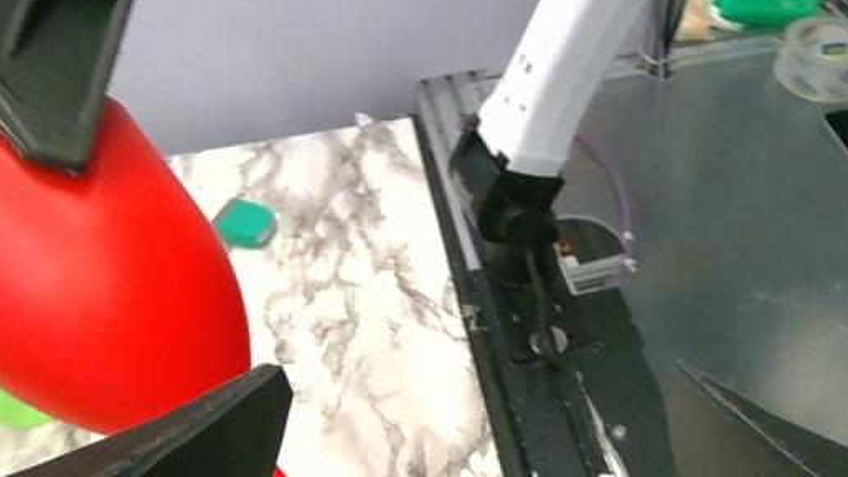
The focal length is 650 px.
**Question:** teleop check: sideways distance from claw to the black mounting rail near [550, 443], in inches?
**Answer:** 1.6 inches to the right

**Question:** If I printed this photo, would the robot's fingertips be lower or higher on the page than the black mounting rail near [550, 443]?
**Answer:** higher

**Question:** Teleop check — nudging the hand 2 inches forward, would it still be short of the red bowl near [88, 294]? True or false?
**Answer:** false

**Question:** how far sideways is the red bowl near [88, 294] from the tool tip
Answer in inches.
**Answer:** 4.2 inches to the left

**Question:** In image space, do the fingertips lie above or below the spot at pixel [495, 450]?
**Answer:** above

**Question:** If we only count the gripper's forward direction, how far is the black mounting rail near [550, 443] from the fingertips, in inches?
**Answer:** 6.2 inches

